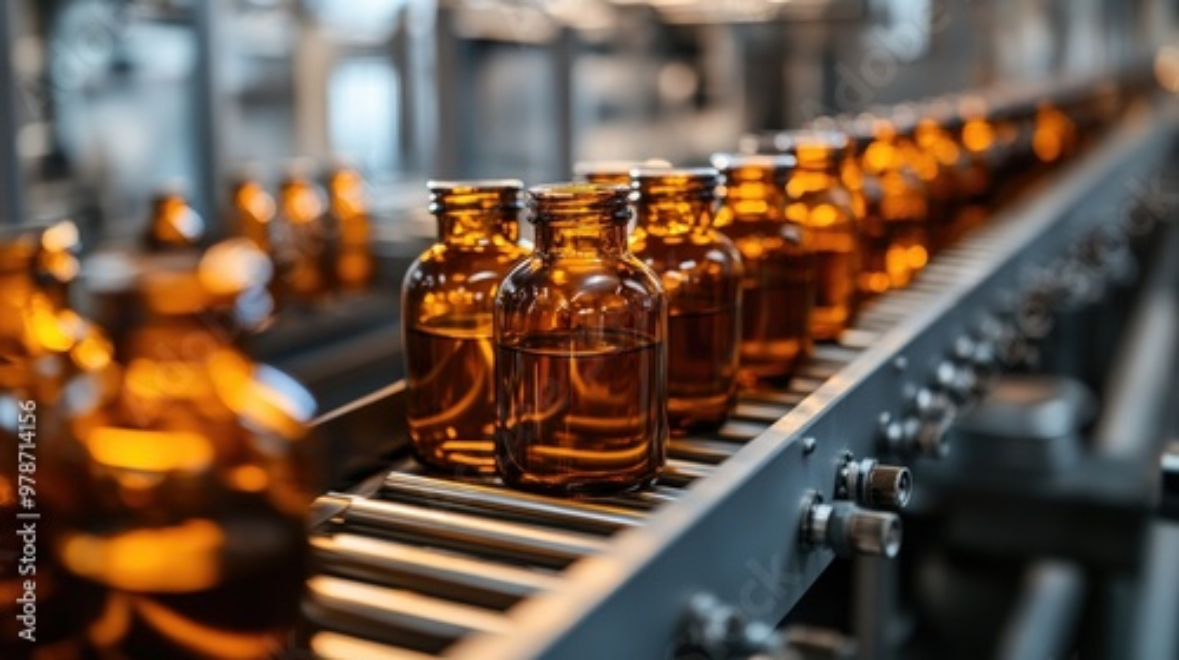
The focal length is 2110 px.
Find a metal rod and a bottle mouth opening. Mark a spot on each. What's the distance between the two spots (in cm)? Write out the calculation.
Metal rod: pixel (470, 531), depth ≈ 63.9 cm
Bottle mouth opening: pixel (578, 201), depth ≈ 65.0 cm
Gap in the image plane ≈ 10.6 cm
Depth gap = 65.0 - 63.9 = 1.1 cm
Straight-line distance = sqrt(gap in the image plane^2 + depth gap^2) = sqrt(10.6^2 + 1.1^2) = 10.7 cm
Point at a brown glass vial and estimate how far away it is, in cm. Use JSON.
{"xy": [581, 352], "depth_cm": 65.9}
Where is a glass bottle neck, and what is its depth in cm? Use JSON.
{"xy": [581, 220], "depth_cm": 65.3}
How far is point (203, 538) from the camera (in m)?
0.553
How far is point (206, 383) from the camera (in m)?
0.574
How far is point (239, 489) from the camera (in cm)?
56.2
